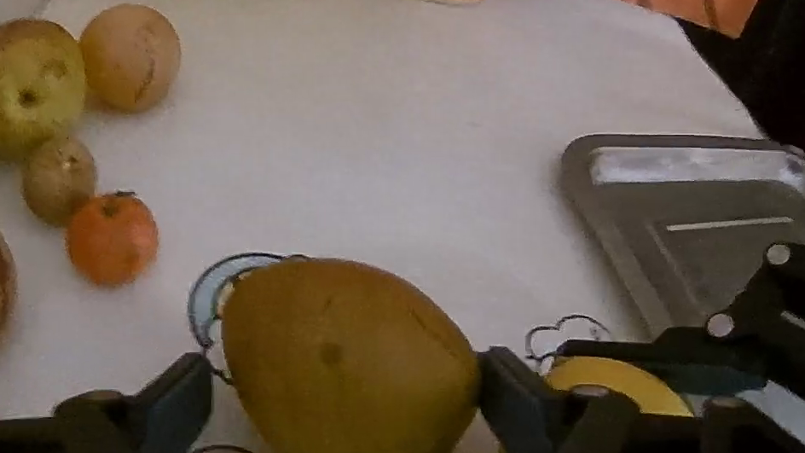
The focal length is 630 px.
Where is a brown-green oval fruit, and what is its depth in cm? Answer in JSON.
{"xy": [350, 373], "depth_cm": 13.1}
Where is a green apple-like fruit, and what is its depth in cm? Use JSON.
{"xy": [24, 72], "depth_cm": 19.4}
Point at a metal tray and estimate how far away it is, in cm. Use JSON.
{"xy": [687, 215], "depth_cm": 28.4}
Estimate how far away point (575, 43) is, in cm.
41.4
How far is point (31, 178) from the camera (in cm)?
19.3
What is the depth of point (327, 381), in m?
0.132
